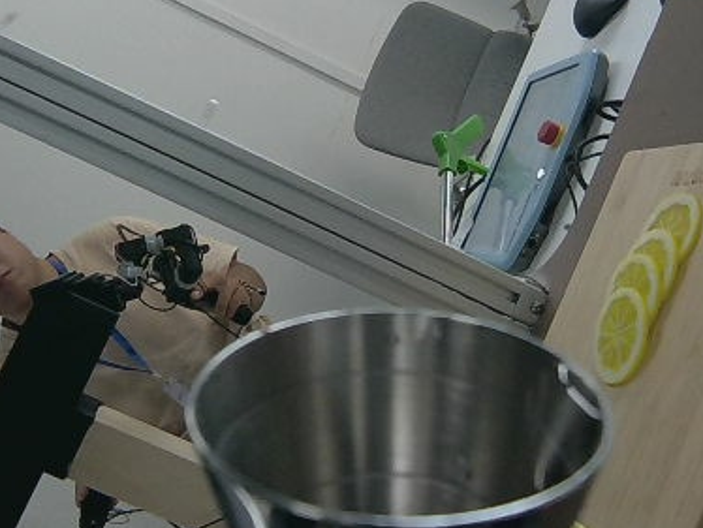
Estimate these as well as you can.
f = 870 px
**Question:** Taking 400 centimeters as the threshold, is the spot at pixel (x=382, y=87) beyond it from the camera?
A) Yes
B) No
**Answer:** B)

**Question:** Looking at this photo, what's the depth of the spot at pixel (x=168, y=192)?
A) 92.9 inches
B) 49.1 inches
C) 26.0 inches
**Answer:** C)

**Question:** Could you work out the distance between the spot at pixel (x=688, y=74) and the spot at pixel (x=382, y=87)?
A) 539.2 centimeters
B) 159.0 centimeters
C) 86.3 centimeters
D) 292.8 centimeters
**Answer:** B)

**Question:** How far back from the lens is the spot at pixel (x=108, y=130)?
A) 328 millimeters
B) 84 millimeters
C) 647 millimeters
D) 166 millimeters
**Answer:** C)

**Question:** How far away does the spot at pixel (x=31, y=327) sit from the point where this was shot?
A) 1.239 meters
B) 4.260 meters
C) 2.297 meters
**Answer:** A)

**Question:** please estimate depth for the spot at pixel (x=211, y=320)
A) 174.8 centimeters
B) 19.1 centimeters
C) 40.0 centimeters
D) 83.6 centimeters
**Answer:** A)

